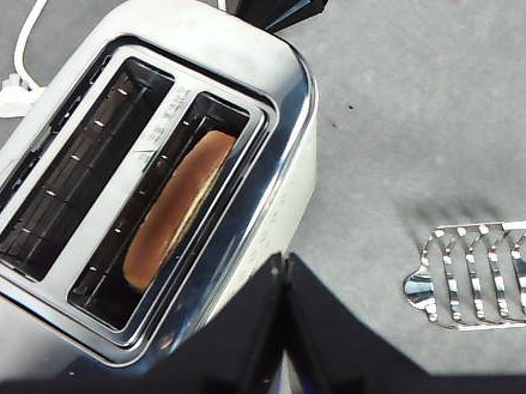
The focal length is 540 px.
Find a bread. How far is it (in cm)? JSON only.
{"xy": [171, 214], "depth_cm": 28.7}
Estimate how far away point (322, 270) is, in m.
0.467
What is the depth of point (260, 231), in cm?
31.0
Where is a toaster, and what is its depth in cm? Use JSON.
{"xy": [25, 295], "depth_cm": 29.3}
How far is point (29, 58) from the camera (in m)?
0.550
